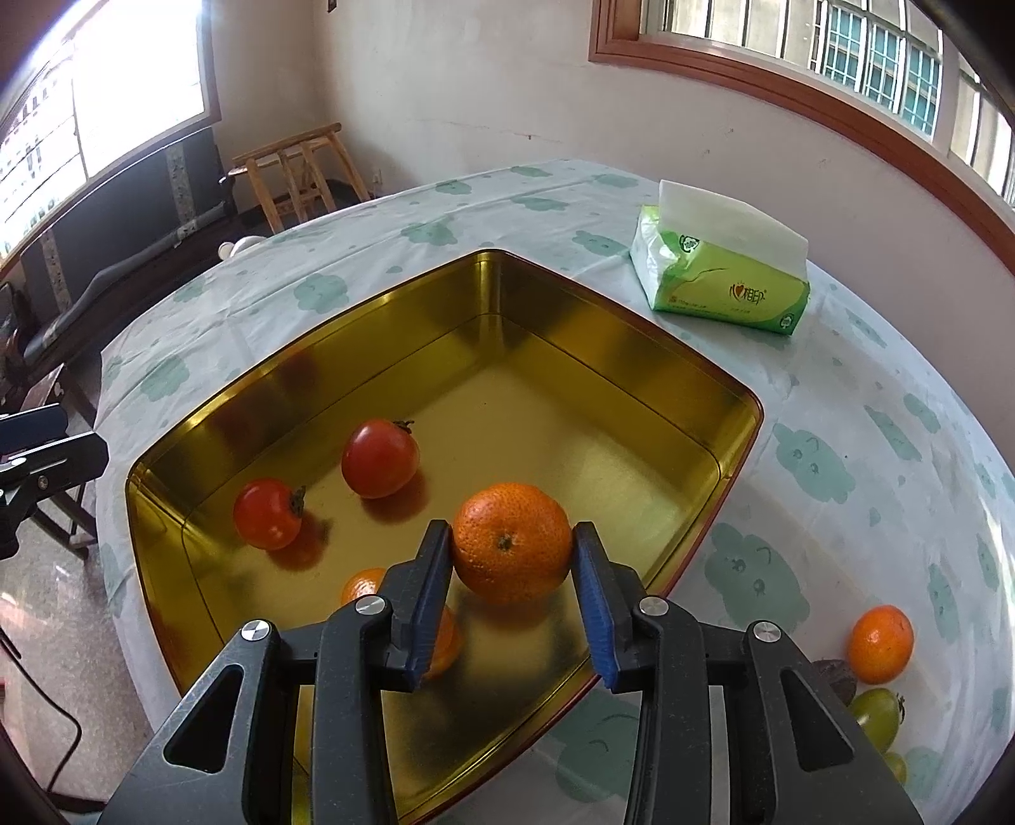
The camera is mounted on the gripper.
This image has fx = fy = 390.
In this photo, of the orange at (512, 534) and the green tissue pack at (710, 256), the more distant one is the green tissue pack.
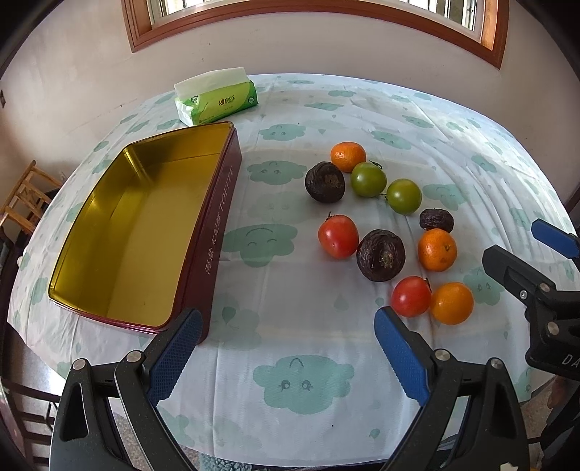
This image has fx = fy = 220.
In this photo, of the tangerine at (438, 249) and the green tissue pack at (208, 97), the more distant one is the green tissue pack.
